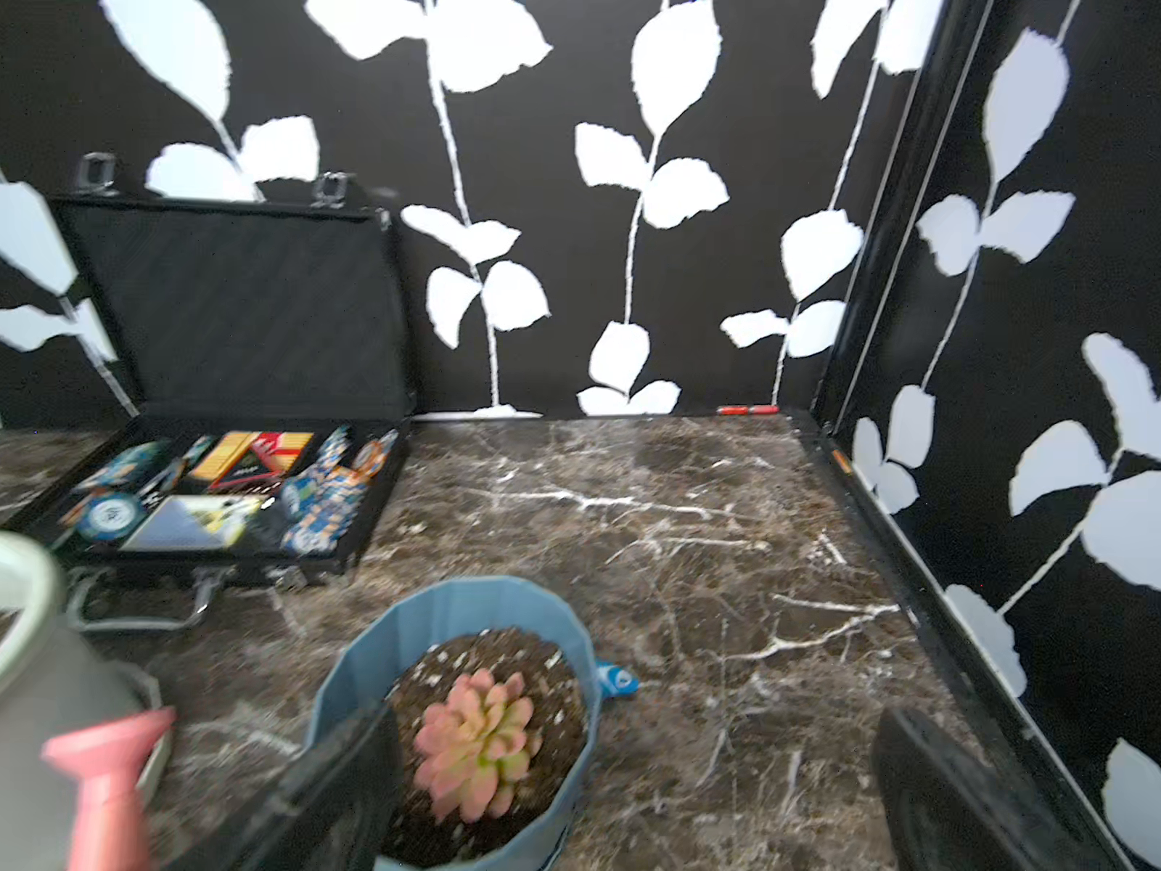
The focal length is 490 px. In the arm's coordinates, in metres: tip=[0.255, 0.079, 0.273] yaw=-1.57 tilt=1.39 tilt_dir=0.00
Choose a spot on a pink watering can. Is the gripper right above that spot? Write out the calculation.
Pink watering can: pixel (101, 754)
Where the gripper would land: below the image
Error right in the image: about -0.227 m
Error up in the image: about 0.046 m
Image right, in the arm's axes = (cos(yaw), sin(yaw)) = (cos(-1.57), sin(-1.57)) = (0.001, -1.000)
Image up, in the arm's axes = (-sin(yaw), cos(yaw)) = (1.000, 0.001)
Move = error right * image right + error up * image up = -0.227 * (0.001, -1.000) + 0.046 * (1.000, 0.001) = (0.046, 0.227) m
Goal = tip + move = (0.255, 0.079) + (0.046, 0.227) = (0.301, 0.306) m
Length of the move = sqrt(0.046^2 + 0.227^2) = 0.232 m
Lined up (within 0.02 m)? 0.232 >= 0.02, so no
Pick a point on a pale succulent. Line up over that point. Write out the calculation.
Pale succulent: pixel (474, 742)
Where the gripper would land: below the image
Error right in the image: about -0.074 m
Error up in the image: about 0.066 m
Image right, in the arm's axes = (cos(yaw), sin(yaw)) = (cos(-1.57), sin(-1.57)) = (0.001, -1.000)
Image up, in the arm's axes = (-sin(yaw), cos(yaw)) = (1.000, 0.001)
Move = error right * image right + error up * image up = -0.074 * (0.001, -1.000) + 0.066 * (1.000, 0.001) = (0.066, 0.074) m
Goal = tip + move = (0.255, 0.079) + (0.066, 0.074) = (0.321, 0.153) m
Length of the move = sqrt(0.066^2 + 0.074^2) = 0.099 m
Already lined up (within 0.02 m)? 0.099 >= 0.02, so no
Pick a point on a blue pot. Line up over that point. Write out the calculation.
Blue pot: pixel (464, 606)
Where the gripper would land: below the image
Error right in the image: about -0.098 m
Error up in the image: about 0.137 m
Image right, in the arm's axes = (cos(yaw), sin(yaw)) = (cos(-1.57), sin(-1.57)) = (0.001, -1.000)
Image up, in the arm's axes = (-sin(yaw), cos(yaw)) = (1.000, 0.001)
Move = error right * image right + error up * image up = -0.098 * (0.001, -1.000) + 0.137 * (1.000, 0.001) = (0.137, 0.098) m
Goal = tip + move = (0.255, 0.079) + (0.137, 0.098) = (0.392, 0.177) m
Length of the move = sqrt(0.137^2 + 0.098^2) = 0.168 m
Already lined up (within 0.02 m)? 0.168 >= 0.02, so no
